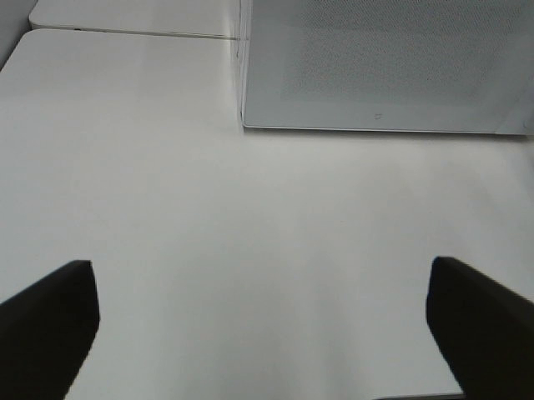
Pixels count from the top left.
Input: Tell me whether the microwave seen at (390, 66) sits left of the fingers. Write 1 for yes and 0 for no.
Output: 0
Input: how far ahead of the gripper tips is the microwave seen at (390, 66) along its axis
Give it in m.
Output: 0.370 meters
